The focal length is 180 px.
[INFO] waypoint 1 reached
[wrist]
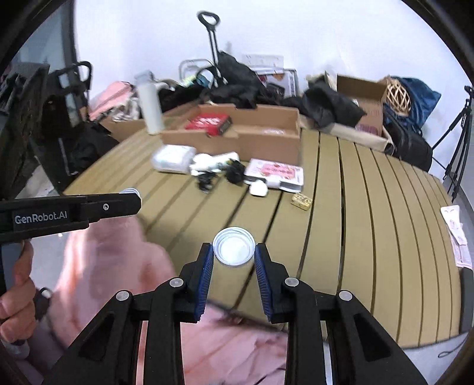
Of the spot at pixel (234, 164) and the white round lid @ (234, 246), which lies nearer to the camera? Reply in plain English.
Measured from the camera, the closer of the spot at pixel (234, 164) and the white round lid @ (234, 246) is the white round lid @ (234, 246).
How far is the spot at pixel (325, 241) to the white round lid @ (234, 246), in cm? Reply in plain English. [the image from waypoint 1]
A straight line from the spot at pixel (325, 241) to the white round lid @ (234, 246) would be 17.5 cm long.
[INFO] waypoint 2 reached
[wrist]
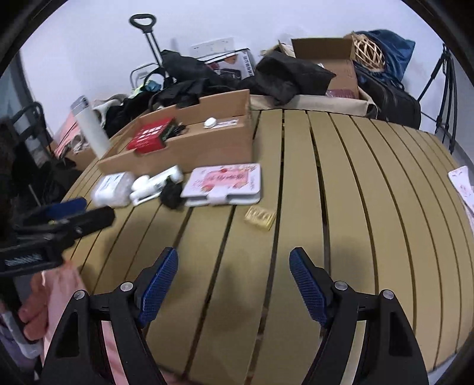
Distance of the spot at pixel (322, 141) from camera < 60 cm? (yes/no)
Yes.
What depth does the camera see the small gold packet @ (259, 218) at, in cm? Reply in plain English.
From the viewpoint of this photo, the small gold packet @ (259, 218) is 20.5 cm away.
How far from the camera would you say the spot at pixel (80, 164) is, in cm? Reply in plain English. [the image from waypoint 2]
Looking through the camera, the spot at pixel (80, 164) is about 70.5 cm away.
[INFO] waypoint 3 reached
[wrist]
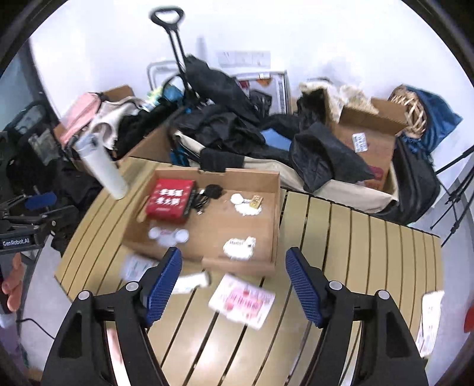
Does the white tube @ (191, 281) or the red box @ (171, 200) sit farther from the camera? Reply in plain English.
Between the white tube @ (191, 281) and the red box @ (171, 200), the object deeper in the scene is the red box.
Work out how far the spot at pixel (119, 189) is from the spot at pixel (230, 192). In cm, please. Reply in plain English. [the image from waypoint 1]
Between the spot at pixel (119, 189) and the spot at pixel (230, 192), the distance is 25.1 cm.
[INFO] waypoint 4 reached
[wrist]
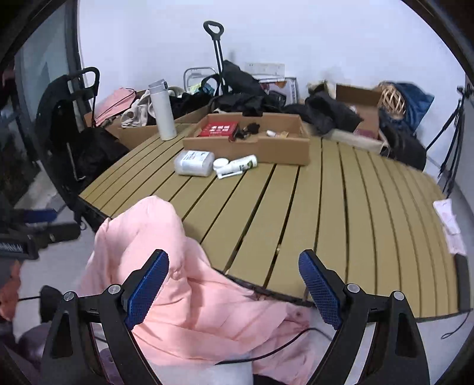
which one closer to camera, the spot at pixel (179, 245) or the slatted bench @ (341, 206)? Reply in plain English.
Depth-wise, of the spot at pixel (179, 245) and the slatted bench @ (341, 206), the nearer is the spot at pixel (179, 245).
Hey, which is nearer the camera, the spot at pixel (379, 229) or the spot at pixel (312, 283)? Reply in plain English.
When the spot at pixel (379, 229) and the spot at pixel (312, 283) are compared by distance to the camera, the closer is the spot at pixel (312, 283).
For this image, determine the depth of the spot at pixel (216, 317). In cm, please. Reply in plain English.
The spot at pixel (216, 317) sits 17.8 cm from the camera.
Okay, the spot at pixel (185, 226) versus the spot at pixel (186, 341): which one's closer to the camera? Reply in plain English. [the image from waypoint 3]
Between the spot at pixel (186, 341) and the spot at pixel (185, 226), the nearer to the camera turns out to be the spot at pixel (186, 341).
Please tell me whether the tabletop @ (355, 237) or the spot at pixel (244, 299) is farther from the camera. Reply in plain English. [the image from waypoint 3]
Looking at the tabletop @ (355, 237) and the spot at pixel (244, 299), the one further back is the tabletop @ (355, 237).
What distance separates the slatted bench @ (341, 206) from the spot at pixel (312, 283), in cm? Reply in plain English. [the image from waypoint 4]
The distance from the slatted bench @ (341, 206) to the spot at pixel (312, 283) is 28.7 cm.
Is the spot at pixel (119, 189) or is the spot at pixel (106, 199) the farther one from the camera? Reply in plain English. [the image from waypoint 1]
Between the spot at pixel (119, 189) and the spot at pixel (106, 199), the one lying at greater depth is the spot at pixel (119, 189).
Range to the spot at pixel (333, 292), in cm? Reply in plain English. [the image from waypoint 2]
Along the camera's viewing axis, the spot at pixel (333, 292) is 6.5 cm out.
